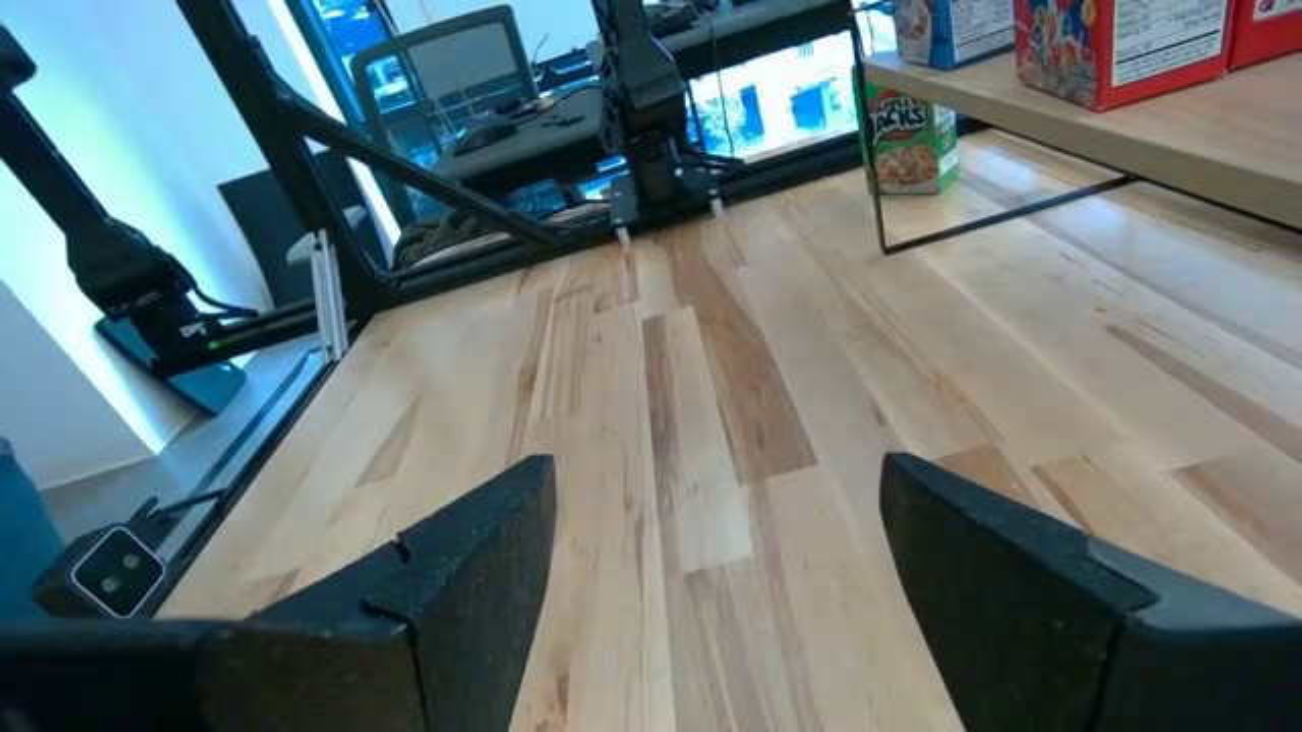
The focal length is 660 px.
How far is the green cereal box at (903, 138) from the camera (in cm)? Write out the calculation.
Actual size: about 7.0 cm
Edge pixels: (873, 138), (955, 138)
Apparent size = 955 - 873 = 82 px
Distance from the camera = focal length * actual size / apparent size = 660 * 7.0 / 82 = 56.3 cm
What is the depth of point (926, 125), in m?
0.569
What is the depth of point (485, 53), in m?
1.698
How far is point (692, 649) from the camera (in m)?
0.272
